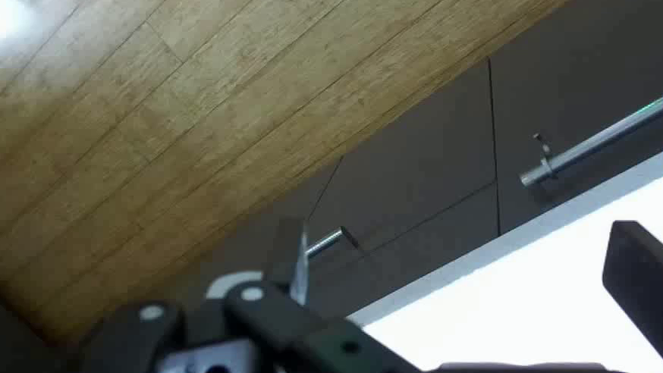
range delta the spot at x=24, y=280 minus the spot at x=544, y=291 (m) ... 1.47
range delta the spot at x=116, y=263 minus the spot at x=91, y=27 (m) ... 0.35
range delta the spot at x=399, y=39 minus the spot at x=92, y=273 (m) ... -0.58
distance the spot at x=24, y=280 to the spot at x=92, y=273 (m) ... 0.29
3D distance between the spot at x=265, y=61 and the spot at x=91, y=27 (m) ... 0.48
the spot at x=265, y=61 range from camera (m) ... 1.39
